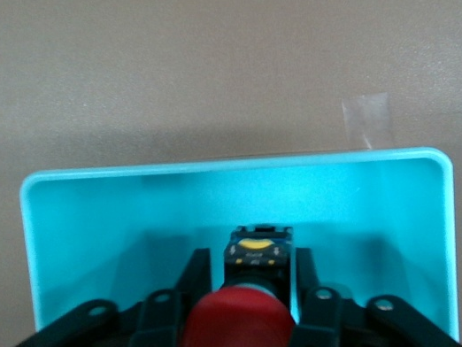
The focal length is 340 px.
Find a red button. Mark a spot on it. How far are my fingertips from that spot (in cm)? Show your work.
Where the fingertips would meet: pixel (252, 268), depth ≈ 16.4 cm
Red button: pixel (240, 319), depth ≈ 10.5 cm
Ahead = object depth − fingertip depth = 10.5 − 16.4 = -5.9 cm
Right of the fingertips ≈ 0.0 cm
Down from the fingertips ≈ -0.6 cm
Straight-line distance = √(ahead² + right² + down²) = √((-5.9)² + 0.0² + (-0.6)²) = 5.9 cm
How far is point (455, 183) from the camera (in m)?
0.176
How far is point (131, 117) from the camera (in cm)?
18.6
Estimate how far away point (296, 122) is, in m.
0.180
